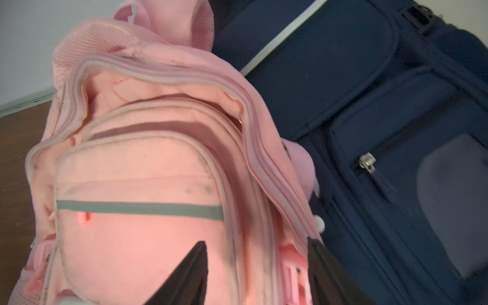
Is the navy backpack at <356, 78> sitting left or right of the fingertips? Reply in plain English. For alignment with the navy backpack at <356, 78>, the direction of travel is right.
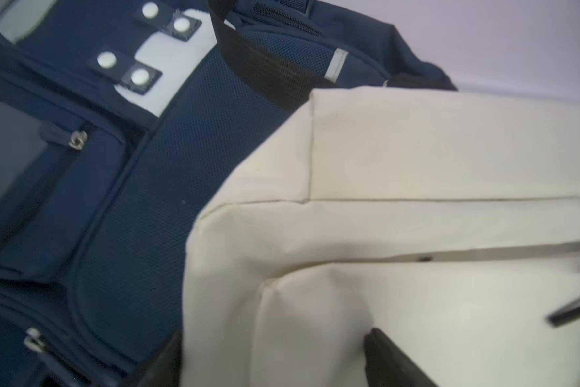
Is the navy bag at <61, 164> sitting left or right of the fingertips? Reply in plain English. For alignment with the navy bag at <61, 164>, the direction of travel is left.
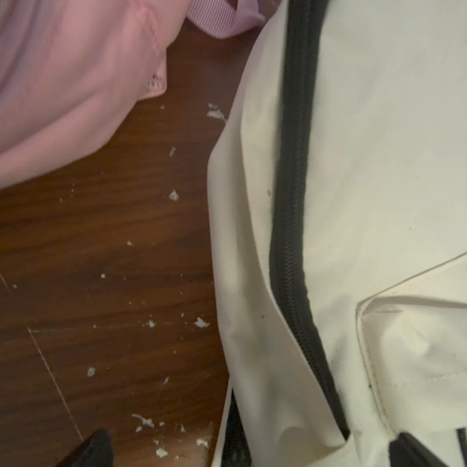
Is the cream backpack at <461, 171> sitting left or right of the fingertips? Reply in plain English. For alignment with the cream backpack at <461, 171>, the direction of travel is right.
